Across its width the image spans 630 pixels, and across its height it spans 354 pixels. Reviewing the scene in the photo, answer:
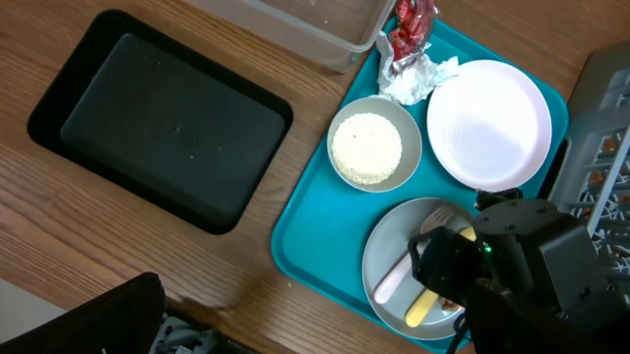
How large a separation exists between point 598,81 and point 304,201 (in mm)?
449

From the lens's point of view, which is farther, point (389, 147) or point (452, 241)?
point (389, 147)

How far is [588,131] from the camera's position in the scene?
425 millimetres

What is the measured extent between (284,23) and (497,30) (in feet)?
1.112

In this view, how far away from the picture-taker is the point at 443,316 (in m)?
0.432

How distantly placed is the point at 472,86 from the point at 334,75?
201mm

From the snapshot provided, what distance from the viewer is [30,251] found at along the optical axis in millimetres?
392

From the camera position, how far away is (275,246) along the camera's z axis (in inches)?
16.06

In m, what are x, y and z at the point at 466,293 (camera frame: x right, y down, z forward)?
(0.149, 0.115, 0.316)

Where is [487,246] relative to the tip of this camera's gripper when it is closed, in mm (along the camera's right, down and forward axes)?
(129, 17, 141)

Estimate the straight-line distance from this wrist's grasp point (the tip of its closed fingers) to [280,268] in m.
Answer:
0.322

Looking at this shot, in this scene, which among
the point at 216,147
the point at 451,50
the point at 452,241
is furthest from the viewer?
the point at 451,50

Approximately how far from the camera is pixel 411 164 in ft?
1.349

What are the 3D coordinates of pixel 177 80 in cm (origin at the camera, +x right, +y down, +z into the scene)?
(-18.3, -13.0, 42.2)

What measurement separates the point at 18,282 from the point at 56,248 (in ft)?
0.190

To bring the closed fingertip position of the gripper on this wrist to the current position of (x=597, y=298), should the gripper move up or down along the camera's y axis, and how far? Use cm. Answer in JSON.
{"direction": "down", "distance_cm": 4.4}

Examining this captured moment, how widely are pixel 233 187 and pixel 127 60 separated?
21.8cm

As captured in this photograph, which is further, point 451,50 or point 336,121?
point 451,50

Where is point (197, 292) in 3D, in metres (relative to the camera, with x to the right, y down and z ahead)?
(-0.152, 0.147, 0.409)

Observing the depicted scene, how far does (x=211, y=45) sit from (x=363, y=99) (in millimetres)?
221

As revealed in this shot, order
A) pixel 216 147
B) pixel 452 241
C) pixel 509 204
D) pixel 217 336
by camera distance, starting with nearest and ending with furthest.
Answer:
pixel 509 204
pixel 452 241
pixel 217 336
pixel 216 147

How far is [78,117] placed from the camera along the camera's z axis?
0.407m

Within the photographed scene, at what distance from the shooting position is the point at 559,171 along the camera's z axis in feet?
1.426

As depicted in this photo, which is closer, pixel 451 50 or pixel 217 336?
pixel 217 336

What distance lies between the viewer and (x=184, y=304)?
40.7cm

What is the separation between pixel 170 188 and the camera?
41.3 cm

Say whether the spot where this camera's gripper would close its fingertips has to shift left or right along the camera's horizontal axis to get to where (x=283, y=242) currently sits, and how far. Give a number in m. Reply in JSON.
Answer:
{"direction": "left", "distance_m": 0.041}
